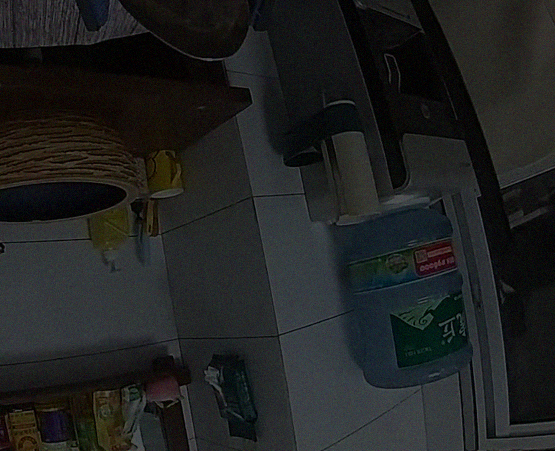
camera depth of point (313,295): 107 centimeters
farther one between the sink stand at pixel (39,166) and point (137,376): point (137,376)
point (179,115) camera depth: 94 centimeters
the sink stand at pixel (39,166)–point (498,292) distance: 111 centimeters
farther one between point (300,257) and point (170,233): point (170,233)
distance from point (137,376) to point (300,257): 49 centimeters
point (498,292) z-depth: 115 centimeters
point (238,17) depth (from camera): 11 centimeters
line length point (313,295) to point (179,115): 50 centimeters
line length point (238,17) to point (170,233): 118 centimeters
